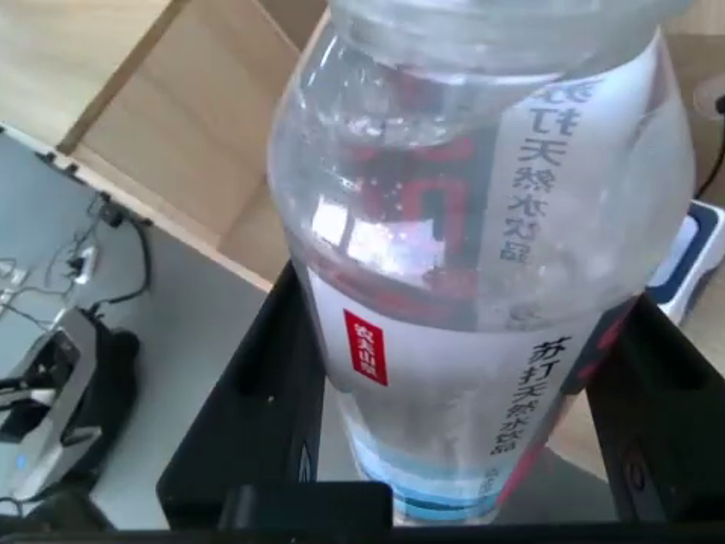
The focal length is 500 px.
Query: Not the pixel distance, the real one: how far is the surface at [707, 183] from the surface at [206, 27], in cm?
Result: ~62.8 centimeters.
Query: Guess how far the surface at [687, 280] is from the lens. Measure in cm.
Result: ~36.0 centimeters.
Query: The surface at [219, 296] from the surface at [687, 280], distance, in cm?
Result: ~185.9 centimeters.
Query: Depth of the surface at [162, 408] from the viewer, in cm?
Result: ~195.3 centimeters.
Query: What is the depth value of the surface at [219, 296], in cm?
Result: ~202.7 centimeters.
